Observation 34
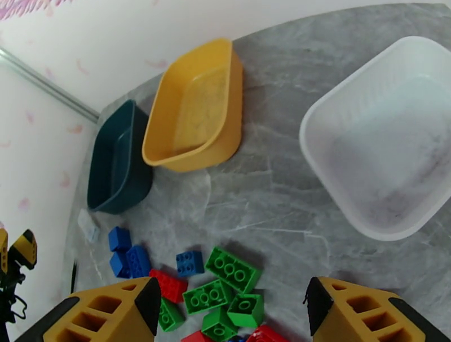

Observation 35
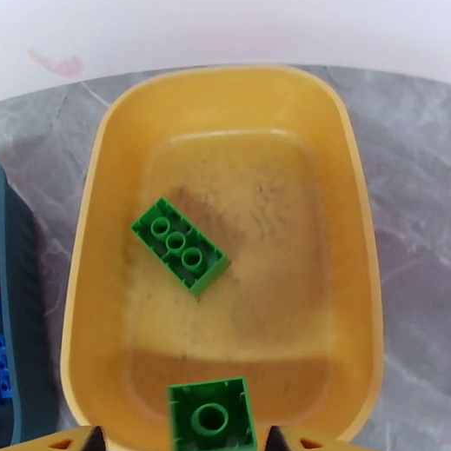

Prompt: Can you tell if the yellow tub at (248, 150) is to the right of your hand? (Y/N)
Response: Y

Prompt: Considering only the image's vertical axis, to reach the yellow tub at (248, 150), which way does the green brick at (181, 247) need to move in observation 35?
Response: Up

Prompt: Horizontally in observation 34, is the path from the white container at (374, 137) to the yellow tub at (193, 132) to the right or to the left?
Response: Left

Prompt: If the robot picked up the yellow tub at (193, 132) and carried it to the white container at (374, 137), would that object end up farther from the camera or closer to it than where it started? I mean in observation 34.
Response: Closer

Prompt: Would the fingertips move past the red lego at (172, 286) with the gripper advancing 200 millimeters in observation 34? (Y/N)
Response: Y

